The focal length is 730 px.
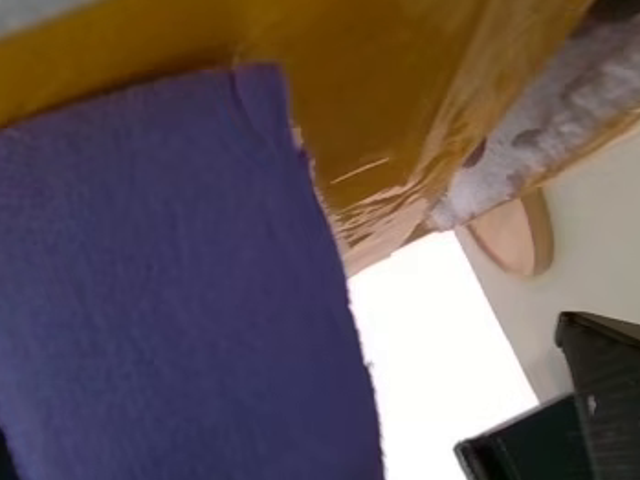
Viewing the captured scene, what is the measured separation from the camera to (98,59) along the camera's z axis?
0.052 m

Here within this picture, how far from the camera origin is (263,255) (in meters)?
0.057

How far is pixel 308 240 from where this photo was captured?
58 millimetres

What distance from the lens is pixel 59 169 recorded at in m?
0.053

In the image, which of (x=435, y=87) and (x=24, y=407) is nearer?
(x=24, y=407)

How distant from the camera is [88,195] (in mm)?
53

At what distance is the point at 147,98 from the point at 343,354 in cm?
2.6

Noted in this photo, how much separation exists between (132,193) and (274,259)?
0.012 meters

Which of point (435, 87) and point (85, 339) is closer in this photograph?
point (85, 339)

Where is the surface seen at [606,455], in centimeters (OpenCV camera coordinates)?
(3.6, 2.8, 9.3)

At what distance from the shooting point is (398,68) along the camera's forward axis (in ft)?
0.247

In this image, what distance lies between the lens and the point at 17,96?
0.052m

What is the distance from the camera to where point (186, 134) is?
55 mm

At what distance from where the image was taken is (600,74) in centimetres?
10.7

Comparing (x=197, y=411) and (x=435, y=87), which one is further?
(x=435, y=87)

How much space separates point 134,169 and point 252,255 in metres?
0.011

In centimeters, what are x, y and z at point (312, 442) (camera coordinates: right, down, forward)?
(-0.1, 1.7, 5.9)

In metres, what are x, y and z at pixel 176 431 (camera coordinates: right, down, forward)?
(-0.011, 0.015, 0.056)

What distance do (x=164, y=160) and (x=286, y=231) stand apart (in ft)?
0.036
